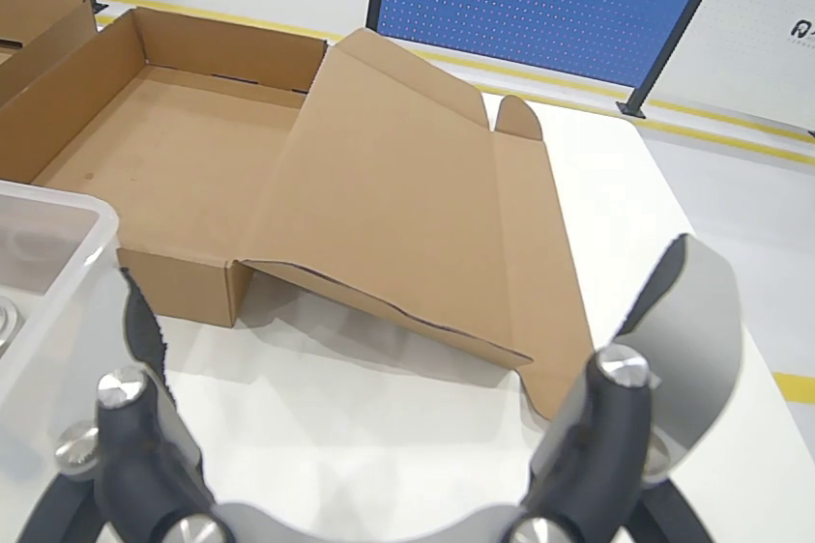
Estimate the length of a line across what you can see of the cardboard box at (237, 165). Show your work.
Physical span ≈ 48.0 cm
Edges: (7, 104), (569, 253)
Span in pixels = √((569 - 7)² + (253 - 104)²) = 581 px
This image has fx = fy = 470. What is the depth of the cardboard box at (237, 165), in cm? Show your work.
Depth = focal length · physical span / span in pixels = 470 · 48.0 / 581 = 38.8 cm
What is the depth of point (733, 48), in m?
2.219
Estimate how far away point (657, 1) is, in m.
2.124
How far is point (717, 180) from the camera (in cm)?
203.6
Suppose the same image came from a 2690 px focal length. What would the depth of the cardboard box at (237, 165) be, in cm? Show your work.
Depth = focal length · physical span / span in pixels = 2690 · 48.0 / 581 = 222.2 cm
